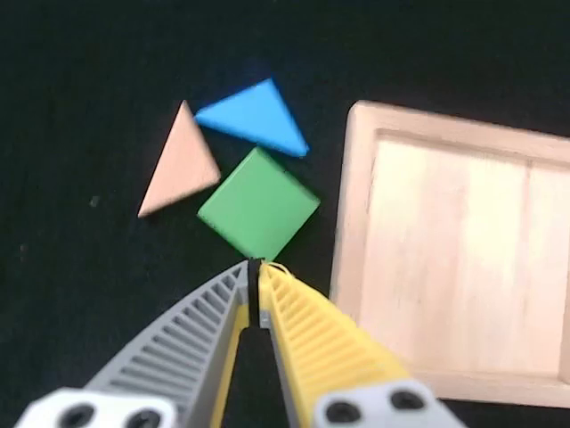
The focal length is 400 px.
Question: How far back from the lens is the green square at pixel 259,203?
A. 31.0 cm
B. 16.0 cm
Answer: B

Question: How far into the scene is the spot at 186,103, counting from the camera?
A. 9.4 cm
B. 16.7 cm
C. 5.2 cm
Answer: B

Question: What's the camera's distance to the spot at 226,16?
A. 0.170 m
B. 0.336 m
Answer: A

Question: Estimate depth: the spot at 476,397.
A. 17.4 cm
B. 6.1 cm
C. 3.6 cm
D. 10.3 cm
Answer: A

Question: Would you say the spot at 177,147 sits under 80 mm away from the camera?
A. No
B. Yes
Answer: A

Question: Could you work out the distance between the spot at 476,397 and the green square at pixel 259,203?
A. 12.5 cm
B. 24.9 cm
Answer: A

